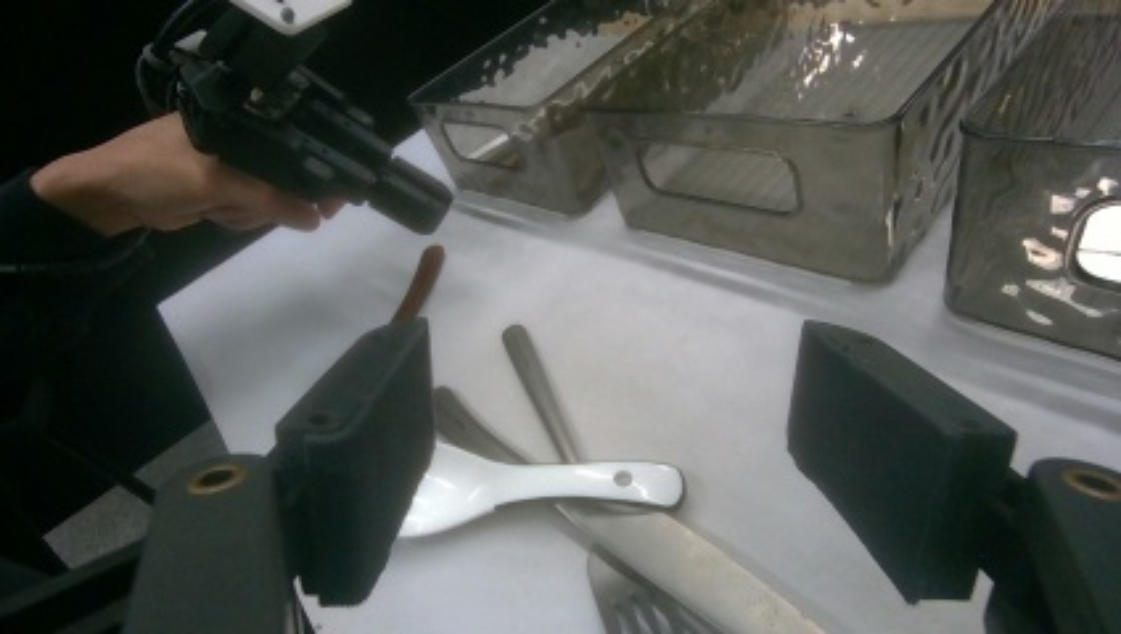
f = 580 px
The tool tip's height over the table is 0.110m.
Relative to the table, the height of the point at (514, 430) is 0.000m.
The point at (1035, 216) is 0.056m above the table.
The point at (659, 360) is 0.000m above the table.
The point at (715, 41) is 0.052m above the table.
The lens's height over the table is 0.188m.
